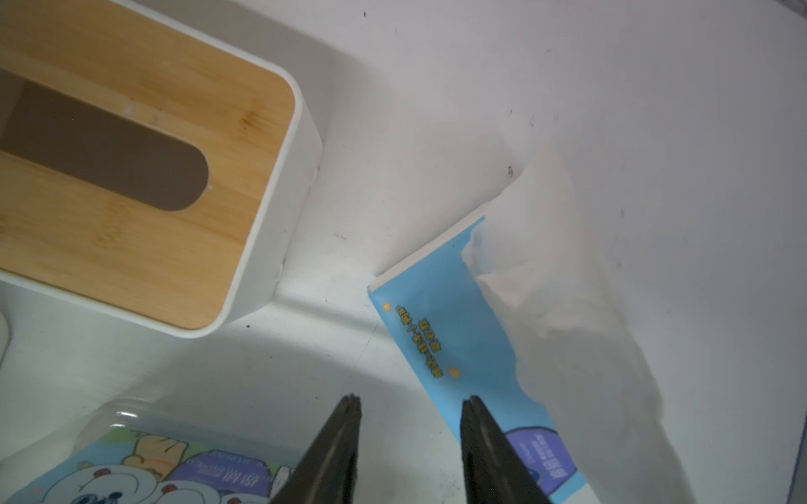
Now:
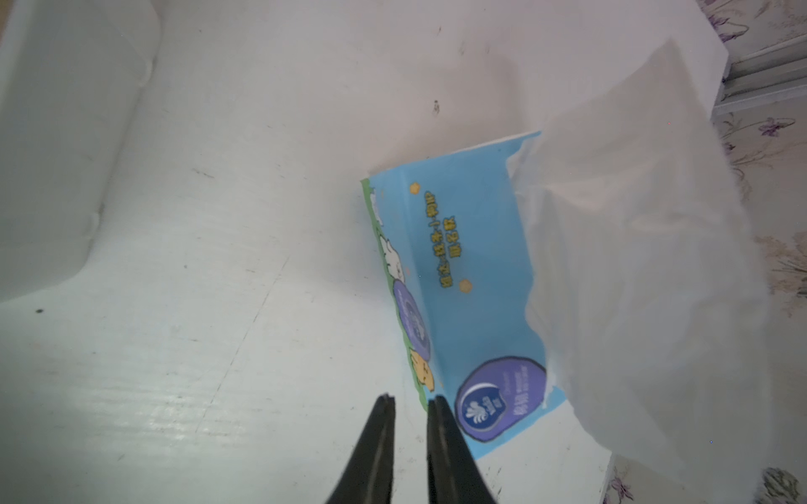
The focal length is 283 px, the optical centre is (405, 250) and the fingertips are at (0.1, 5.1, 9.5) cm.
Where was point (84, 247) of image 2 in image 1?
[273, 286]
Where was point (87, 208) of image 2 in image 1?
[279, 261]
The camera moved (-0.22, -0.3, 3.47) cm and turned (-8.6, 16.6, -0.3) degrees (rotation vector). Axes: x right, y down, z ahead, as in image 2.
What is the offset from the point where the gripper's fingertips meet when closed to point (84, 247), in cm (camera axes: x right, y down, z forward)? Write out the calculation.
In image 1: (273, 286)
Lens distortion: small
With the camera's turn undone = (273, 286) rotated by (8.6, -16.6, 0.3) degrees = (155, 245)
Disparity in x = 155 - 84 = 71 px
Pixels from centre = 155 - 405 = -250 px
Depth = (focal length * move right - pixels from centre * move ahead) / disparity = (283 * (-0.22) - (-250) * 3.47) / 71 = (-62.26 - (-867.5)) / 71 = 805.24 / 71 = 11.3 cm
Right of the camera = (x - centre x) * depth / focal length = (84 - 405) * 11.3 / 283 = -12.8 cm
Down from the camera = (y - centre y) * depth / focal length = (247 - 250) * 11.3 / 283 = -0.1 cm
From the fingertips = (right, down, depth) - fingertips = (-12.8, -0.1, 11.3) - (0.1, 5.1, 9.5) = (-12.9, -5.2, 1.8) cm
Would closing now pinch that exact spot? no
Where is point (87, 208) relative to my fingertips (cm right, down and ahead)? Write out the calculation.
In image 1: (279, 261)
Lens distortion: small
With the camera's turn undone = (279, 261) rotated by (8.6, -16.6, 0.3) degrees = (161, 215)
Disparity in x = 161 - 87 = 74 px
Pixels from centre = 161 - 405 = -244 px
Depth = (focal length * move right - pixels from centre * move ahead) / disparity = (283 * (-0.22) - (-244) * 3.47) / 74 = (-62.26 - (-846.68)) / 74 = 784.42 / 74 = 10.6 cm
Right of the camera = (x - centre x) * depth / focal length = (87 - 405) * 10.6 / 283 = -11.9 cm
Down from the camera = (y - centre y) * depth / focal length = (208 - 250) * 10.6 / 283 = -1.6 cm
From the fingertips = (right, down, depth) - fingertips = (-11.9, -1.6, 10.6) - (0.1, 5.1, 9.5) = (-12.0, -6.7, 1.1) cm
Would closing now pinch that exact spot? no
